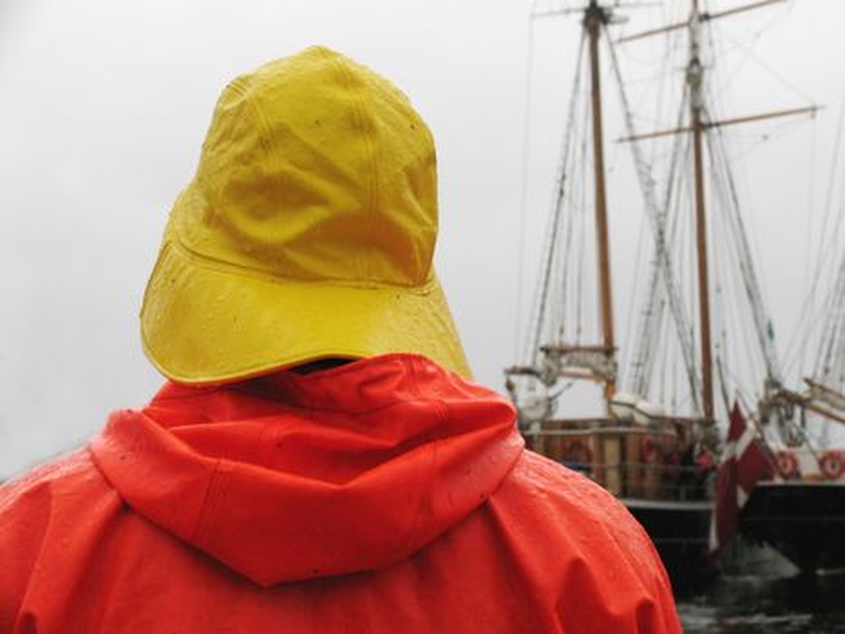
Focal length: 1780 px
Give your best guess for how wide the yellow rain hat at pixel [301, 229] is.
(A) 0.5 ft
(B) 3.7 ft
(C) 1.9 ft
(D) 0.9 ft
Answer:
D
How long is the raincoat hood at pixel [312, 466] please?
(A) 5.0 ft
(B) 10.4 ft
(C) 2.4 ft
(D) 1.1 ft
Answer:
D
